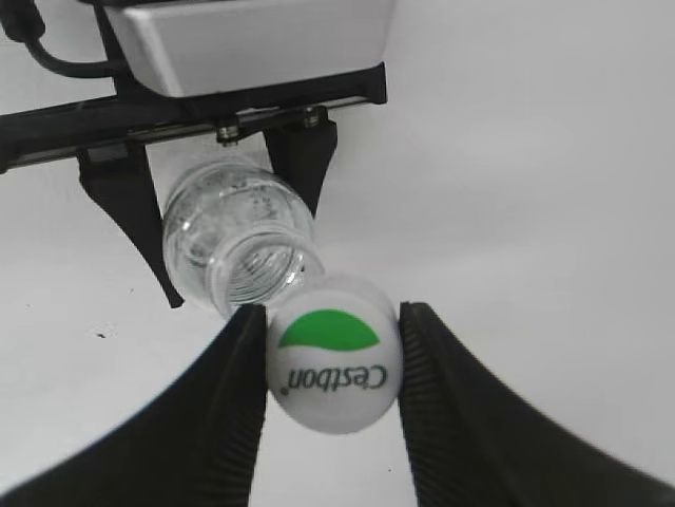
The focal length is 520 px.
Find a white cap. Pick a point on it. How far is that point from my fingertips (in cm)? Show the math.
Where the fingertips would meet: at (335, 342), depth ≈ 12.1 cm
White cap: at (334, 368), depth ≈ 10.3 cm
Forward = object depth − fingertip depth = 10.3 − 12.1 = -1.8 cm
Right of the fingertips ≈ 0.0 cm
Down from the fingertips ≈ 0.1 cm
Distance = √(forward² + right² + down²) = √((-1.8)² + 0.0² + 0.1²) = 1.8 cm
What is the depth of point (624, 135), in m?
0.344
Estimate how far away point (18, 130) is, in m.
0.178
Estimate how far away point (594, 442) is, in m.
0.380
